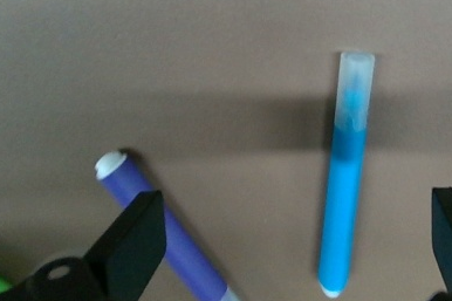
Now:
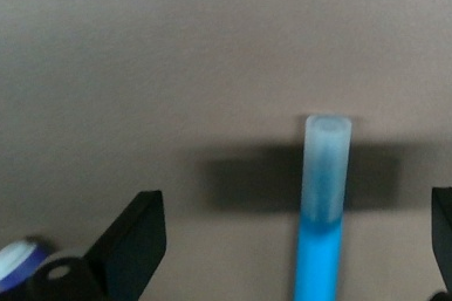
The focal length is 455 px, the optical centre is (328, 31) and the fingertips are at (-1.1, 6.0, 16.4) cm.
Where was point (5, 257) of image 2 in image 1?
[105, 162]
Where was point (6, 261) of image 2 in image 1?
[106, 165]
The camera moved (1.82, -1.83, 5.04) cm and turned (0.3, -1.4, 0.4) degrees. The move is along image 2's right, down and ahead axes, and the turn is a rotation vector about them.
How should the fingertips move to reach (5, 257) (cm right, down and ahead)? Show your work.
In image 1: (105, 162)
Lens distortion: small
Without the rotation = (105, 162) rotated by (-0.3, 1.4, -0.4) degrees = (119, 165)
Parallax in x = 119 - 5 = 114 px
Pixels from centre = 119 - 328 = -209 px
Depth = (focal length × move right - pixels from centre × move ahead) / parallax = (455 × 1.82 - (-209) × 5.04) / 114 = (828.1 - (-1053.36)) / 114 = 1881.46 / 114 = 16.5 cm
Right of the camera ≈ -11.9 cm
Down from the camera ≈ 8.3 cm
Offset = (right, down, depth) - fingertips = (-11.9, 8.3, 16.5) - (-1.1, 6.0, 16.4) = (-10.8, 2.3, 0.1) cm
Would closing now pinch that exact spot? no
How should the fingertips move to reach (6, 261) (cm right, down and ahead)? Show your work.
In image 1: (106, 165)
Lens distortion: small
Without the rotation = (106, 165) rotated by (-0.3, 1.4, -0.4) degrees = (120, 168)
Parallax in x = 120 - 6 = 114 px
Pixels from centre = 120 - 328 = -208 px
Depth = (focal length × move right - pixels from centre × move ahead) / parallax = (455 × 1.82 - (-208) × 5.04) / 114 = (828.1 - (-1048.32)) / 114 = 1876.42 / 114 = 16.5 cm
Right of the camera ≈ -11.8 cm
Down from the camera ≈ 8.5 cm
Offset = (right, down, depth) - fingertips = (-11.8, 8.5, 16.5) - (-1.1, 6.0, 16.4) = (-10.7, 2.5, 0.1) cm
Would closing now pinch that exact spot? no
